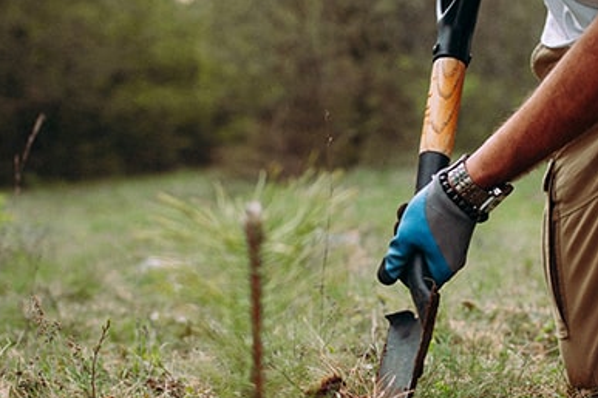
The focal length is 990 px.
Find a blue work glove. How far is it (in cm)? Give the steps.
Location: (428, 236)
Edges: (390, 284), (453, 202)
Size in pixels = sqrt((453 - 390)**2 + (284 - 202)**2) = 103 px
True size ~ 10.4 cm
Depth = focal length * true size / size in pixels = 990 * 10.4 / 103 = 100.0 cm
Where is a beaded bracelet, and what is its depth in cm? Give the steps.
Location: (472, 192)
Edges: (441, 172), (495, 207)
Size in pixels = sqrt((495 - 441)**2 + (207 - 172)**2) = 64 px
True size ~ 6.5 cm
Depth = focal length * true size / size in pixels = 990 * 6.5 / 64 = 100.5 cm
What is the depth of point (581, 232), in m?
1.17
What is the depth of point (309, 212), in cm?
70.7
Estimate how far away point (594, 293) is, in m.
1.17
